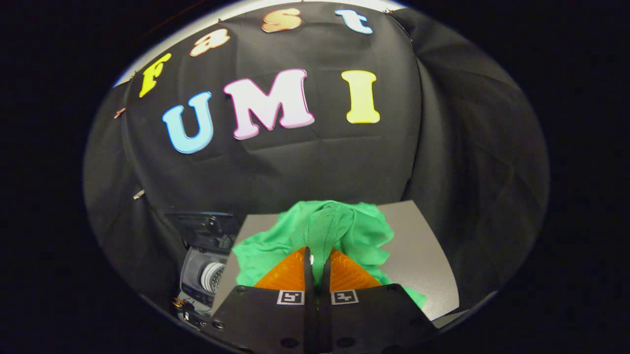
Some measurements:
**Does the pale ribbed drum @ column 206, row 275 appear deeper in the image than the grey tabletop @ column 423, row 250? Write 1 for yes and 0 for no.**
1

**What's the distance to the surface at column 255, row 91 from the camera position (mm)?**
around 519 millimetres

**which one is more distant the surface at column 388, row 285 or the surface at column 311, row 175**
the surface at column 311, row 175

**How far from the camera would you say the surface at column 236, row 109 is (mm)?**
around 543 millimetres

